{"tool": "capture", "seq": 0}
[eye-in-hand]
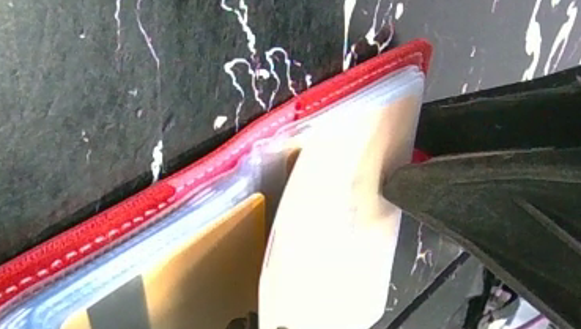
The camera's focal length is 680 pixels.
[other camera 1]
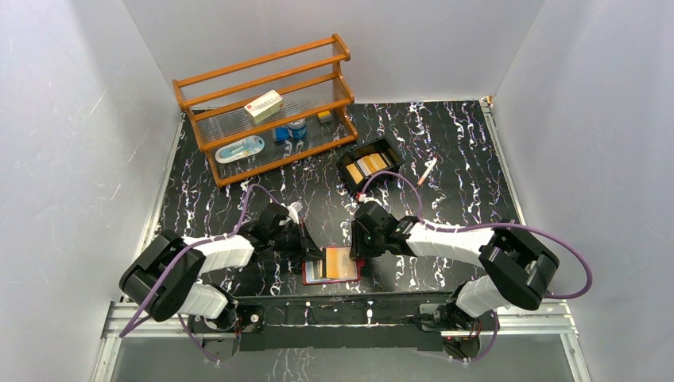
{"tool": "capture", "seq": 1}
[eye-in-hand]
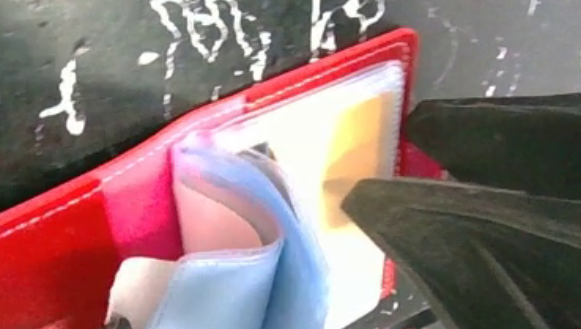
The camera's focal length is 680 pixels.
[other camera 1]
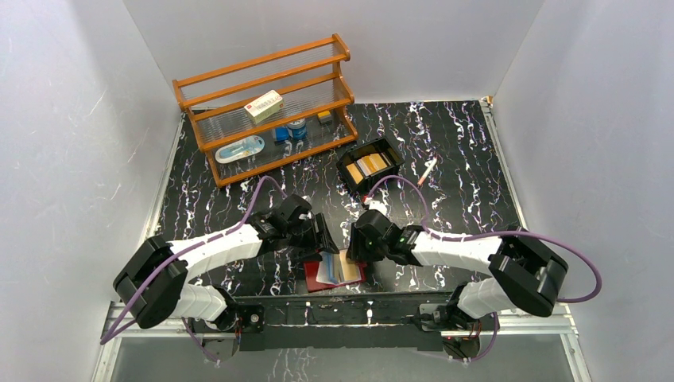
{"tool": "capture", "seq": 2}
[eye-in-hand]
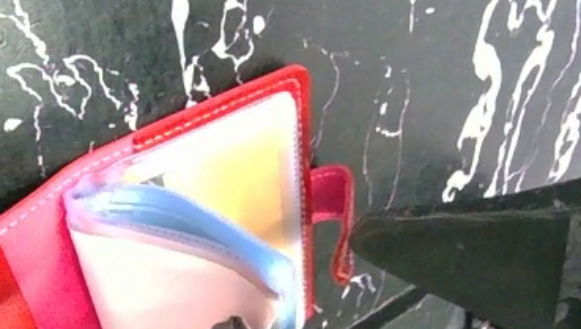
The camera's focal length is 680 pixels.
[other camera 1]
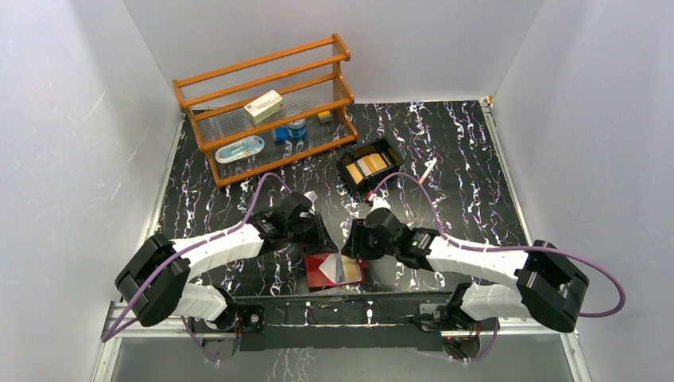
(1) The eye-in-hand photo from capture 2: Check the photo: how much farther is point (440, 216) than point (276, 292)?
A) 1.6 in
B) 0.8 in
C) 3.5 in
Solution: A) 1.6 in
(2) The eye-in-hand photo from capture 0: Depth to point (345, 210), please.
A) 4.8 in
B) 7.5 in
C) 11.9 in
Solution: B) 7.5 in
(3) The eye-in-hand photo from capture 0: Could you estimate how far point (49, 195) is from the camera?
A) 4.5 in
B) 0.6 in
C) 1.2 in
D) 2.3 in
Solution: A) 4.5 in
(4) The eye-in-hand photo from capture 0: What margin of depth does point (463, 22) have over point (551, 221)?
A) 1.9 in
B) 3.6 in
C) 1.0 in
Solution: A) 1.9 in
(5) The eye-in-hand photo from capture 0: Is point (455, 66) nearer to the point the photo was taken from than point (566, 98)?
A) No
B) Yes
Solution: A) No
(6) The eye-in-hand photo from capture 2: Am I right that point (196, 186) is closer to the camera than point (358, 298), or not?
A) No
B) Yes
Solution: B) Yes
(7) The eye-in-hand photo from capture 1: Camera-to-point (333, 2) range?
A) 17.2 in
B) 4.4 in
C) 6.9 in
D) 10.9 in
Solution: C) 6.9 in
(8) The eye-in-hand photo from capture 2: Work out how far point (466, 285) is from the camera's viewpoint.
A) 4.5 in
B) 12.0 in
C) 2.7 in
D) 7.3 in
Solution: D) 7.3 in
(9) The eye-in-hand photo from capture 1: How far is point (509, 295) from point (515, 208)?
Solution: 1.0 in
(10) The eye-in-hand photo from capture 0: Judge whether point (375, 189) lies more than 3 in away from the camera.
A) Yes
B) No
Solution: A) Yes
